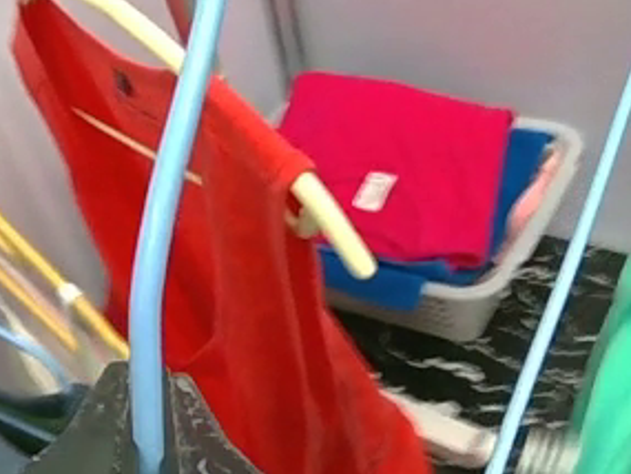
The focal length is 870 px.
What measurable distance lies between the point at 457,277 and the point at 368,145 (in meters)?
0.187

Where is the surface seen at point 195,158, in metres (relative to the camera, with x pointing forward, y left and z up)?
(0.435, 0.061, 0.039)

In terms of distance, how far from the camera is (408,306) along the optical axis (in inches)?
30.03

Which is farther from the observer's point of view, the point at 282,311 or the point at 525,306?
the point at 525,306

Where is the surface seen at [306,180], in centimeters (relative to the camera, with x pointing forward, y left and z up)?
(37.1, 0.5, 2.3)

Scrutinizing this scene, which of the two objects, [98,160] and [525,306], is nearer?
[98,160]

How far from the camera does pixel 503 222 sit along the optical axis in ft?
2.770

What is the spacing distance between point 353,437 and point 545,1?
20.50 inches

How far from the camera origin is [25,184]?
778 millimetres

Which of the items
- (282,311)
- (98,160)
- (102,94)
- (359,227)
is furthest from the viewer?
(359,227)

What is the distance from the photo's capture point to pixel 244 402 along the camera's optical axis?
0.498 m

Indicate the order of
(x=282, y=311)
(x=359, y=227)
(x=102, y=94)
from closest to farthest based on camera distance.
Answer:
(x=282, y=311)
(x=102, y=94)
(x=359, y=227)

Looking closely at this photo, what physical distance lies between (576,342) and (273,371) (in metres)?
0.454

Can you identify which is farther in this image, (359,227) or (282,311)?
(359,227)

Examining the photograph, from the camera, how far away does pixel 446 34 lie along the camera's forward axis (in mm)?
938

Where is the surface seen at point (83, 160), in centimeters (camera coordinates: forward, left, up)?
(61.6, 17.0, 5.6)

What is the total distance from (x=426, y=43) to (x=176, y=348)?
0.498 m

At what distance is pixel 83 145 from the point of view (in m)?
0.610

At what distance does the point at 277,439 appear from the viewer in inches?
19.59

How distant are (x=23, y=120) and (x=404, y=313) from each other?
1.301 ft

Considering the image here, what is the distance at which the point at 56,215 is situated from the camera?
82.0cm

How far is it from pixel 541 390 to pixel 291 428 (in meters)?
0.375

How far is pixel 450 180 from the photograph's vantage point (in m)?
0.862
